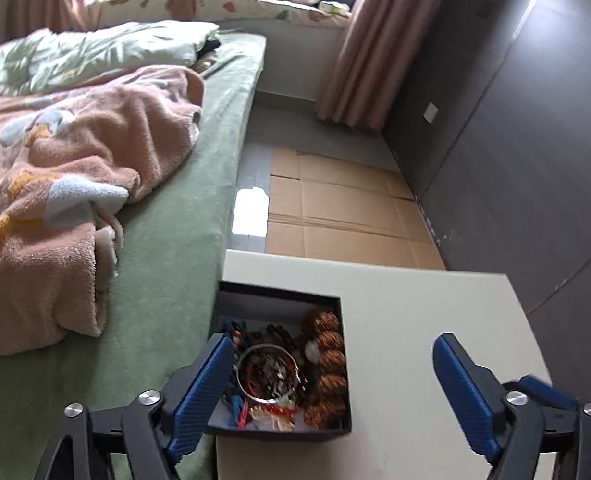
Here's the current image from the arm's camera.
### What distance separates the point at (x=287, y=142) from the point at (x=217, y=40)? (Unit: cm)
71.2 cm

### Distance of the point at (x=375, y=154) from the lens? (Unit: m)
1.550 m

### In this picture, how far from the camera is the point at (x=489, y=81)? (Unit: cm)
83.6 cm

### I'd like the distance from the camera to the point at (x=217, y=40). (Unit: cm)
74.8 cm

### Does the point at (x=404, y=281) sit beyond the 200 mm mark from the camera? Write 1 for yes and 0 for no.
1

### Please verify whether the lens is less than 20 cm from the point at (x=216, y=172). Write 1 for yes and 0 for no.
0

